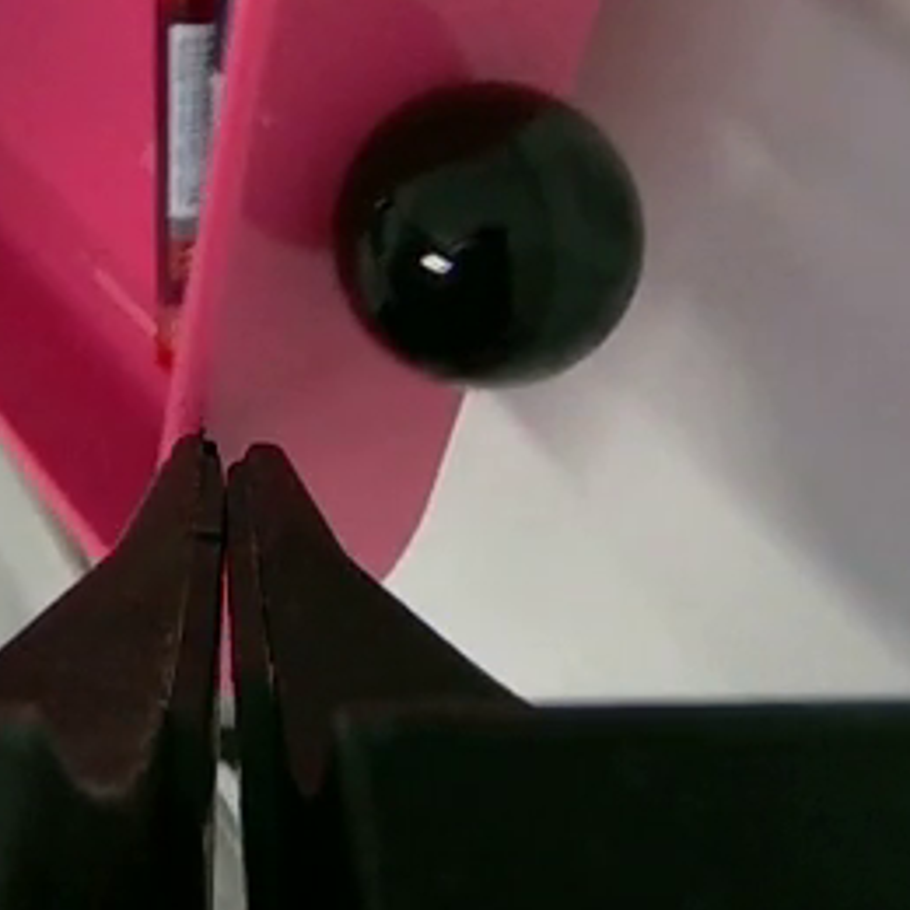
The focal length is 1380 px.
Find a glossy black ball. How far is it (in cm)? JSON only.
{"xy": [488, 211], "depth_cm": 12.7}
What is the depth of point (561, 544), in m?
0.252
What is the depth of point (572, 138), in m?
0.130
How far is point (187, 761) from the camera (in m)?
0.070
